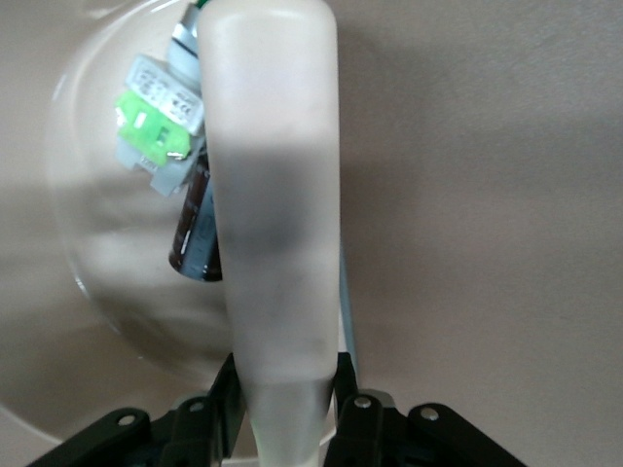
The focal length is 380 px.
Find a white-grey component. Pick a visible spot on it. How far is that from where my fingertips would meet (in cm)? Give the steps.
Where the fingertips would meet: pixel (289, 372), depth ≈ 16.4 cm
White-grey component: pixel (148, 78), depth ≈ 15.0 cm
Ahead = object depth − fingertip depth = 15.0 − 16.4 = -1.4 cm
Right of the fingertips ≈ -5.5 cm
Down from the fingertips ≈ -12.3 cm
Total distance = √(ahead² + right² + down²) = √((-1.4)² + (-5.5)² + (-12.3)²) = 13.5 cm
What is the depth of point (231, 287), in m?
0.124
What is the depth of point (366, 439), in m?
0.093
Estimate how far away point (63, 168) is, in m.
0.200
